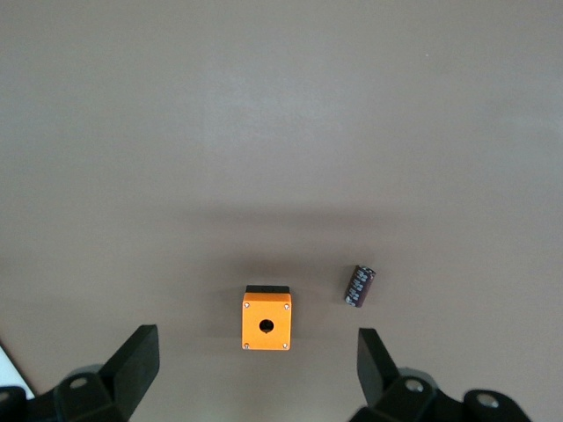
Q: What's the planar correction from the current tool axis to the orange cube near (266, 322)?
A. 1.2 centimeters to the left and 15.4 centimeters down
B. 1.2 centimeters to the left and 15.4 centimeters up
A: A
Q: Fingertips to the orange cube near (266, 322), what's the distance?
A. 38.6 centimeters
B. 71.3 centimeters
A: A
